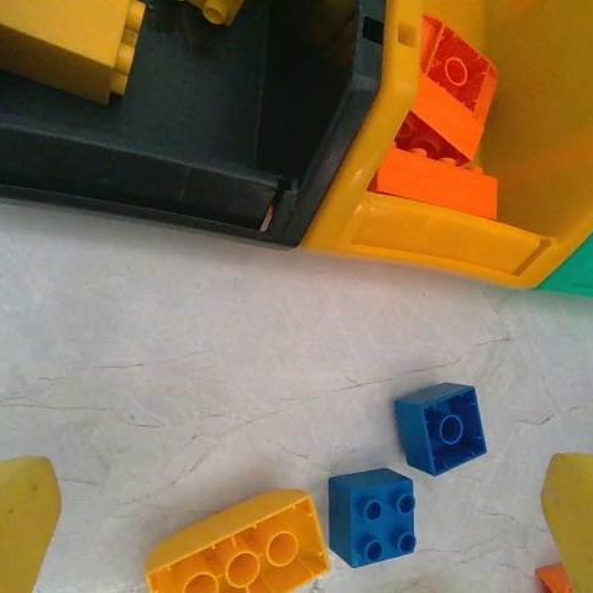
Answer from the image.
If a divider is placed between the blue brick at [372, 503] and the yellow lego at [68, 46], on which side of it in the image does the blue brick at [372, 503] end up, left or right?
right

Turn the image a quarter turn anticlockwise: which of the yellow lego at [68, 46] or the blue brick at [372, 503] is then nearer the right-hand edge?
the blue brick

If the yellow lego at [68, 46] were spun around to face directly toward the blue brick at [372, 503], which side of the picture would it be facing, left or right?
right

